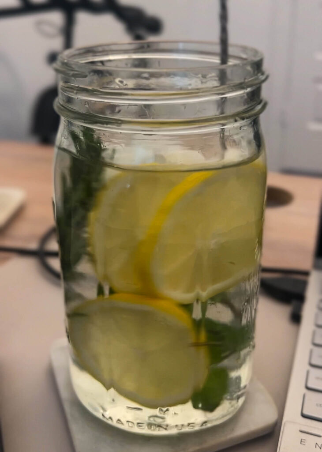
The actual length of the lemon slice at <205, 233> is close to 7.0cm.
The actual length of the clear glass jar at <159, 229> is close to 16.6cm.
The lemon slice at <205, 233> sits 29.2cm from the camera.
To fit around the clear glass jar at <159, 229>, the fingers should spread 8.5cm.
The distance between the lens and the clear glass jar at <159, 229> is 28.8cm.
